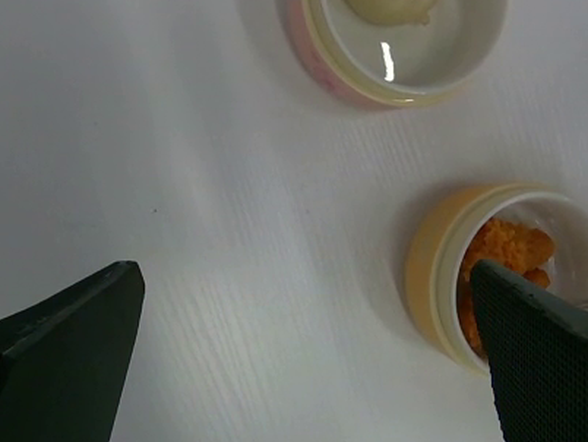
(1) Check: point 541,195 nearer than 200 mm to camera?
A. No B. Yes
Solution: A
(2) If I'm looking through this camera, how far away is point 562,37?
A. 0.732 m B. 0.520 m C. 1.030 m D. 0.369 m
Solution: D
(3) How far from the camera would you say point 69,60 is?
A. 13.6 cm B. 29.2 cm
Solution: B
